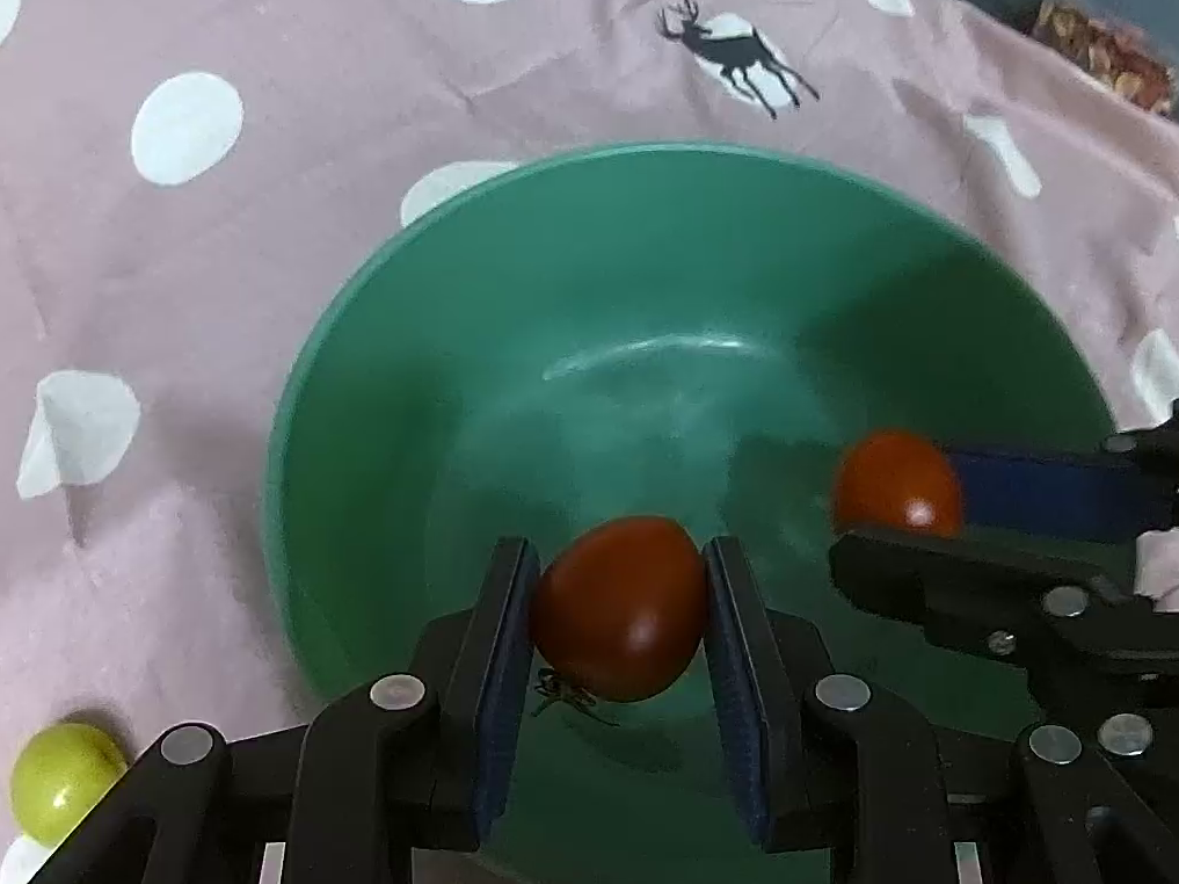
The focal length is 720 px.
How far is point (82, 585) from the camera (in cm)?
16.8
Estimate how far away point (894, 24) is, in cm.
45.2
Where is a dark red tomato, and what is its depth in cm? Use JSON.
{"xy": [618, 608], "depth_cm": 10.2}
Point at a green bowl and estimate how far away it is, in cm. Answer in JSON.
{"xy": [676, 331], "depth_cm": 25.1}
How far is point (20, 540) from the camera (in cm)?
17.5
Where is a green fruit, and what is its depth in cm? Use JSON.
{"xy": [71, 766], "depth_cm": 13.3}
